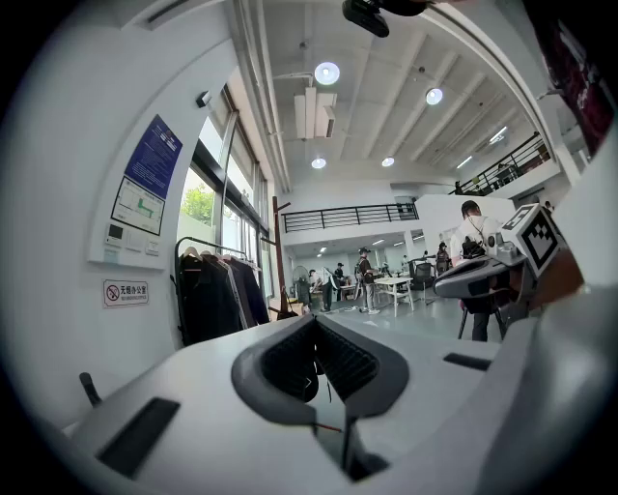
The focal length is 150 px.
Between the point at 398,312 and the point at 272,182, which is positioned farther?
the point at 272,182

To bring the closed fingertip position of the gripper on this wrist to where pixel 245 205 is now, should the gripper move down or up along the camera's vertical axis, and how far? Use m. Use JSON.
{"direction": "up", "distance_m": 0.797}

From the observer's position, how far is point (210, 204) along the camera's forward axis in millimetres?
1628

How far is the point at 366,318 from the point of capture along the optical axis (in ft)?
9.705

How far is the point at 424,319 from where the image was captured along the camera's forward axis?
2145 millimetres

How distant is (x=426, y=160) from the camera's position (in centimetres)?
490.4

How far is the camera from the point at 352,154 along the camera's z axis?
16.612 ft

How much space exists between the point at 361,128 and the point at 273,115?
2893mm

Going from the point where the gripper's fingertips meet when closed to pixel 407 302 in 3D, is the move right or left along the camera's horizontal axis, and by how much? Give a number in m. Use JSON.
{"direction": "right", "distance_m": 2.553}

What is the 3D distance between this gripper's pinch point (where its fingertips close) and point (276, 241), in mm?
743

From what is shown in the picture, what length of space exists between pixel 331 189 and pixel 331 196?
0.968 feet

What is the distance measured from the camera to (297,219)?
219.80 inches

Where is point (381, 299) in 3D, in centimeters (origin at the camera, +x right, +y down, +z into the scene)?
(206.9, 156.5, 383.9)

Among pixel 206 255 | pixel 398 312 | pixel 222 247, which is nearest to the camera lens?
pixel 206 255

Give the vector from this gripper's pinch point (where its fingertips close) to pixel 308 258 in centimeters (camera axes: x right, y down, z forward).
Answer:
(-8.9, 47.9, 568.0)

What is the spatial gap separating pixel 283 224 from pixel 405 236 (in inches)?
196.70

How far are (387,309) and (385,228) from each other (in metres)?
3.441

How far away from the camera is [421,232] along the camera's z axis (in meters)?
5.534

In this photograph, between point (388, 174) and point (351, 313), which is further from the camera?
point (388, 174)

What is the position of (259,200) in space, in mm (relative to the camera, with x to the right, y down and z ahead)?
(-1441, -1259, 3873)

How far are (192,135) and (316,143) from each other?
14.784ft

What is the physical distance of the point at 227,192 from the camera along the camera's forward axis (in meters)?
1.942

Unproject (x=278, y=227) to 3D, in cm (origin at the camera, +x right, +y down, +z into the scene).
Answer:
(-18.7, -10.4, 83.8)

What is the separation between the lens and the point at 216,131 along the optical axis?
168.9 cm

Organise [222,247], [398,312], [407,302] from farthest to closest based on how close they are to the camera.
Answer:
[407,302]
[398,312]
[222,247]

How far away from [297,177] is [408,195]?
504.4 cm
